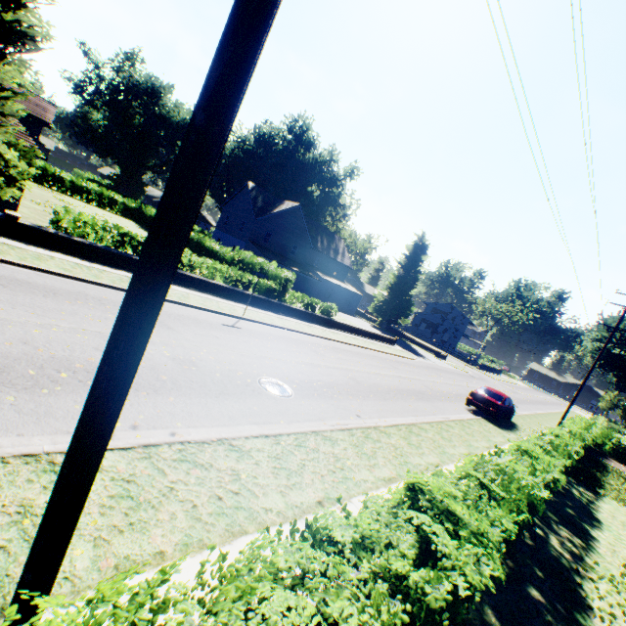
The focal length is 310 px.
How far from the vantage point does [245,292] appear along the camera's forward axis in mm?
19516

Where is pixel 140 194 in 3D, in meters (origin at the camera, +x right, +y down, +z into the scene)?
(-39.95, -27.50, 72.44)

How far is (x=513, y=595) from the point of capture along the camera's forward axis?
5461 millimetres

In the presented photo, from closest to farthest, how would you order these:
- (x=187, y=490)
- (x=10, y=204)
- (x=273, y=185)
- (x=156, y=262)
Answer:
(x=156, y=262), (x=187, y=490), (x=10, y=204), (x=273, y=185)

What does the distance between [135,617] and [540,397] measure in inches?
2719

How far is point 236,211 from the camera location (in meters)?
44.1

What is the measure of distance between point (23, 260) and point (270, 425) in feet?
32.8

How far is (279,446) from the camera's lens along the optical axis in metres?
6.50

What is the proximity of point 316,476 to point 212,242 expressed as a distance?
28105mm

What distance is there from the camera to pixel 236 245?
42.1 m

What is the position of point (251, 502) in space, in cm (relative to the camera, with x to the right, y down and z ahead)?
(-93, 289, 478)

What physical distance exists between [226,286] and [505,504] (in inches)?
662

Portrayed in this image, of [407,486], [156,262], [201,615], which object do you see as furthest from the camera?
[407,486]

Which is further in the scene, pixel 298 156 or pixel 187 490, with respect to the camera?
pixel 298 156

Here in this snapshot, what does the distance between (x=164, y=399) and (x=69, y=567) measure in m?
3.63

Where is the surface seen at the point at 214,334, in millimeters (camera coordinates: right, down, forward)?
(-3732, 798, 11883)

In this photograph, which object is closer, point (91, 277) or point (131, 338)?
point (131, 338)

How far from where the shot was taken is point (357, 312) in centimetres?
5519

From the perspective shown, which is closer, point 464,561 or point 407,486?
point 464,561

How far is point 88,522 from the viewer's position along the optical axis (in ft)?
11.5

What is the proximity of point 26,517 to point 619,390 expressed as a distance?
204 feet

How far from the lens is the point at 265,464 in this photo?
18.9ft

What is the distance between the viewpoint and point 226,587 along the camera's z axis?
2.01 m
